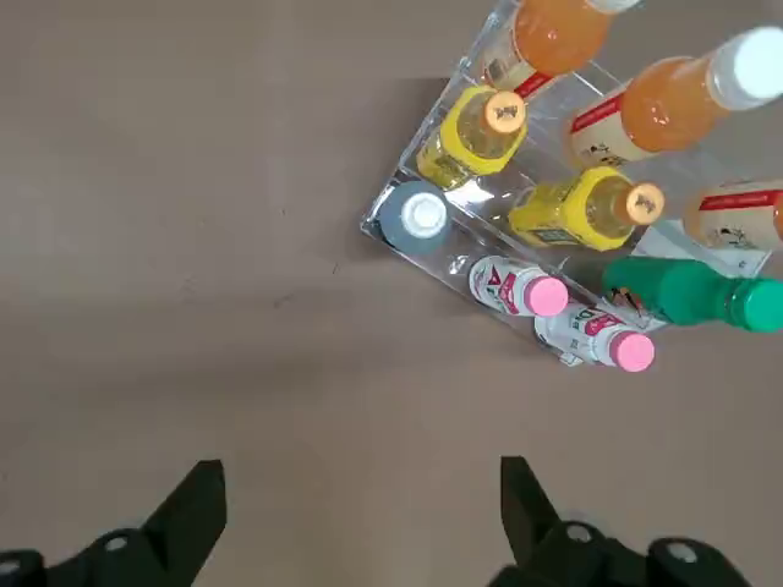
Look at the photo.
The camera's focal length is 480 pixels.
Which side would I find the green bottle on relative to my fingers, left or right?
Hmm, right.

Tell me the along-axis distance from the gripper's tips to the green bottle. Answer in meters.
0.287 m forward.

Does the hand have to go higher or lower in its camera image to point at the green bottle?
Shift up, then it points at the green bottle.

